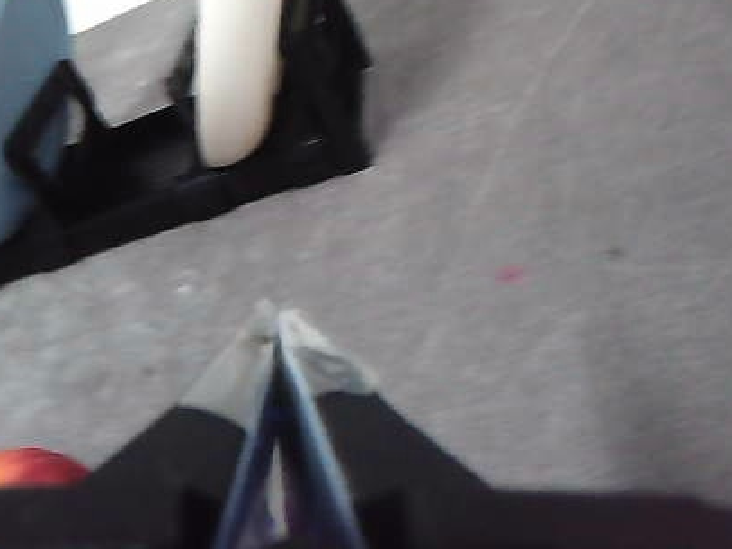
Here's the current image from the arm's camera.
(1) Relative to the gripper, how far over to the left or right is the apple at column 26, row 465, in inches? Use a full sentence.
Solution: Relative to the jaws, the side-to-side position of the apple at column 26, row 465 is 2.9 inches to the left.
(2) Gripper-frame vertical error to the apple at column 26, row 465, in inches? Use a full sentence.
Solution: In gripper coordinates, the vertical correction needed to align with the apple at column 26, row 465 is 3.7 inches down.
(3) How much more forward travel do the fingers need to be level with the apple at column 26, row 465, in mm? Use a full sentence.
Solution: The approach-axis offset between the TCP and the apple at column 26, row 465 is 78 millimetres.
